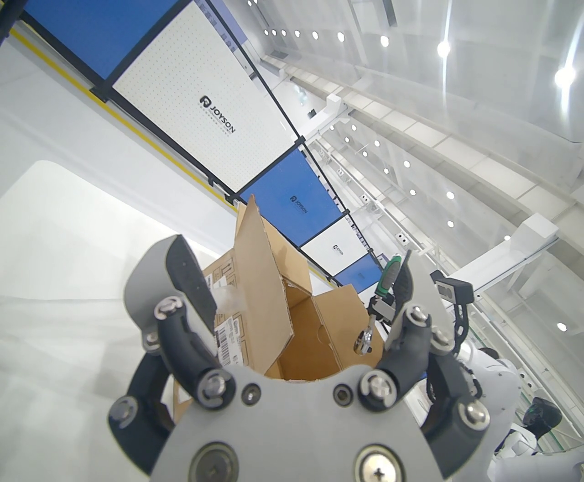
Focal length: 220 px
Q: Give the 3D distance separating the surface at (397, 385) and the box @ (259, 282). Use m. A rough figure will do. Answer in JSON.
A: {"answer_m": 0.2}
Q: Give the 3D distance separating the surface at (383, 30) and the surface at (530, 135). Use m. A rough figure will do. Answer in JSON.
A: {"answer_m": 3.7}
Q: Give the 3D distance separating the surface at (495, 341) and the surface at (189, 42). Use m. A rough figure will do. Answer in JSON.
A: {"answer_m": 8.2}
Q: Give the 3D distance separating the surface at (342, 99) and the surface at (173, 104). Use m. A rough figure will do. Answer in JSON.
A: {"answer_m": 6.0}
Q: So is the box @ (259, 282) further from the camera than 0.2 metres, would you say? Answer in JSON.
A: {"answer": true}
